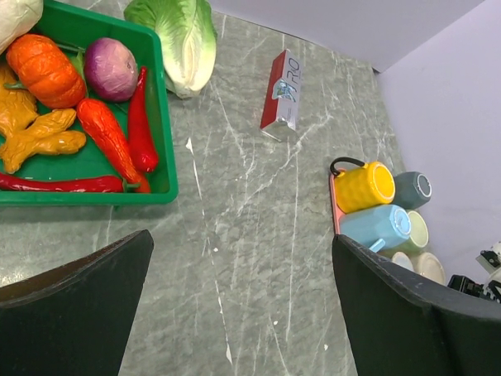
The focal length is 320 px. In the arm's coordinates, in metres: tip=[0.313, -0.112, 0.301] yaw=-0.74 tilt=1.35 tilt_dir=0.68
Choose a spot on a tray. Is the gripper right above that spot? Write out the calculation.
Tray: at (67, 24)
Spot straight below the gripper: (110, 301)
Gap right in the picture ≈ -0.119 m
Gap up in the picture ≈ 0.304 m
Picture right, in the arm's axes = (cos(yaw), sin(yaw)) = (cos(-0.74), sin(-0.74)) = (0.738, -0.674)
Picture up, in the arm's axes = (-sin(yaw), cos(yaw)) = (0.674, 0.738)
Move = gap right × picture right + gap up × picture up = -0.119 × (0.738, -0.674) + 0.304 × (0.674, 0.738) = (0.117, 0.305) m
Target = tip + move = (0.313, -0.112) + (0.117, 0.305) = (0.430, 0.193) m
Distance to move = √(0.117² + 0.305²) = 0.327 m
Lined up (within 0.02 m)? 0.327 ≥ 0.02, so no
